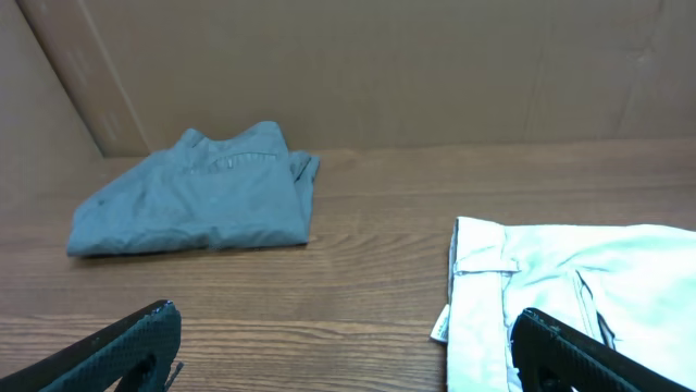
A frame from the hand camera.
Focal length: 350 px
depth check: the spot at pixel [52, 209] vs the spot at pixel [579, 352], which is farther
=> It's the spot at pixel [52, 209].
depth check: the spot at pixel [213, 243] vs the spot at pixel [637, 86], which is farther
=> It's the spot at pixel [637, 86].
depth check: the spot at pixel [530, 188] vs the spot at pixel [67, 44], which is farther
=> It's the spot at pixel [67, 44].
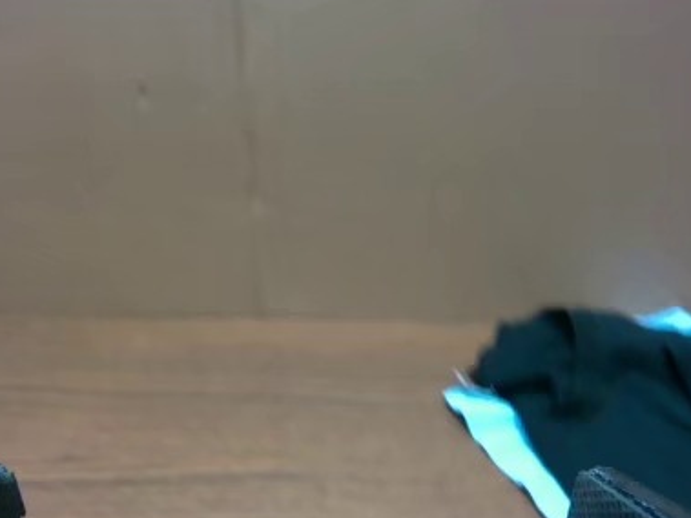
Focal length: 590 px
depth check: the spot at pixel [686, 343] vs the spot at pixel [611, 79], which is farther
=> It's the spot at pixel [611, 79].
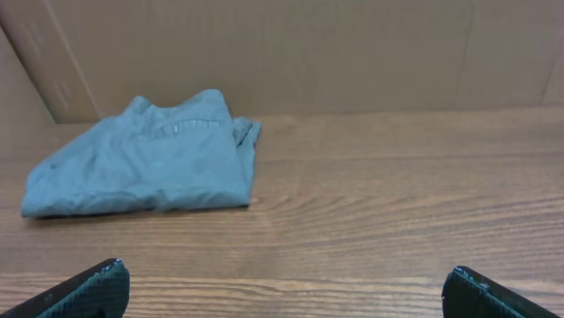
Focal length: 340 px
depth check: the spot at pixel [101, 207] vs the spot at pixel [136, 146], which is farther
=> It's the spot at pixel [136, 146].
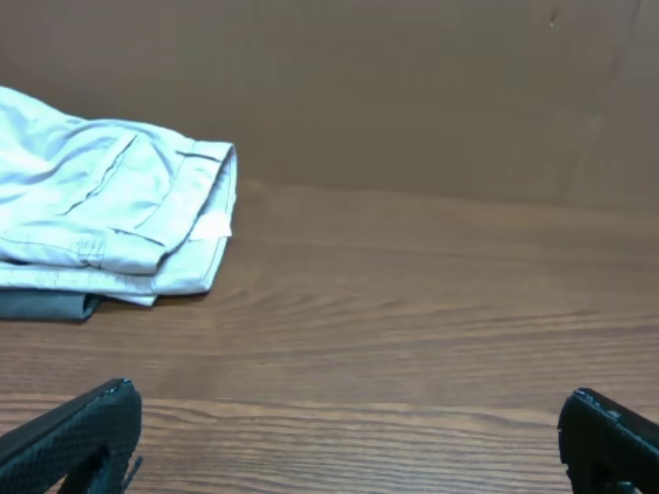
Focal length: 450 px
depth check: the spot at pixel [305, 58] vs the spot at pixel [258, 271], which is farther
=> It's the spot at pixel [305, 58].
